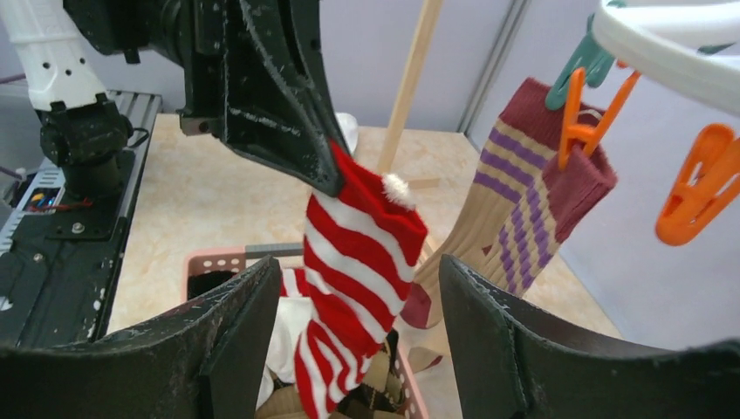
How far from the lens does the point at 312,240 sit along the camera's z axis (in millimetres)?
219

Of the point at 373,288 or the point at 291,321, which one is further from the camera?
the point at 291,321

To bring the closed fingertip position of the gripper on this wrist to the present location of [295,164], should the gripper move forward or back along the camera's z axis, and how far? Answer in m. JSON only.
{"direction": "forward", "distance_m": 0.054}

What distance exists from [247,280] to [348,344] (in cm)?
13.4

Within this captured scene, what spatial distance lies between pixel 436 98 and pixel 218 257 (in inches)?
27.77

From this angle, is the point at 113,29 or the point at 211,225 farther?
the point at 211,225

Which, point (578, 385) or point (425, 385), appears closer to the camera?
point (578, 385)

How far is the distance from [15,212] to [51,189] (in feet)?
0.18

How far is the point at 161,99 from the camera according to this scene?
0.78 meters

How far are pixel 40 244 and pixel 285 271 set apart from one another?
319 mm

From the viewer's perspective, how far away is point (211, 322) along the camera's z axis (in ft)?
0.27

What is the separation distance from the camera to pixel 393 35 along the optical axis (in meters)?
0.81

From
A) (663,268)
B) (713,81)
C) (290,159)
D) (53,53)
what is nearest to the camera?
(713,81)

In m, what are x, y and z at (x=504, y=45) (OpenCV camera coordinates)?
(0.311, -0.384, 0.865)

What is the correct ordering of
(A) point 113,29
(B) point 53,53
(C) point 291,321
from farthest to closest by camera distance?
(B) point 53,53 → (C) point 291,321 → (A) point 113,29

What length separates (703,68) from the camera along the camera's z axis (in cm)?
15.2

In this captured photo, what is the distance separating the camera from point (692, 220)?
0.17m

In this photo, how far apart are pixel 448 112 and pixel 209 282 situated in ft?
2.49

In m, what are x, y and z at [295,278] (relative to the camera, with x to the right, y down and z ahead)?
(-0.081, 0.071, 0.410)

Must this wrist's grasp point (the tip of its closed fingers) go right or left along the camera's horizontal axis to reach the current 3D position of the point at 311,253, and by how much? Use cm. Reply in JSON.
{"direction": "left", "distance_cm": 3.1}

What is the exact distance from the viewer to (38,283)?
0.42 m

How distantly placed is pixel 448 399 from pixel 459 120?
2.445 feet

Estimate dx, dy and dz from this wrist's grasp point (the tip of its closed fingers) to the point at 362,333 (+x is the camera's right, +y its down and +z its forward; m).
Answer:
(0.000, 0.049, 0.068)

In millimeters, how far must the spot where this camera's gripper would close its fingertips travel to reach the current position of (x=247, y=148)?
110

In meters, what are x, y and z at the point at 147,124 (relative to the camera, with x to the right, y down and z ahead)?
(-0.414, -0.163, 0.697)

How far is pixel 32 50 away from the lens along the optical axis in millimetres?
401

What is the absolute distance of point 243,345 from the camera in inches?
4.01
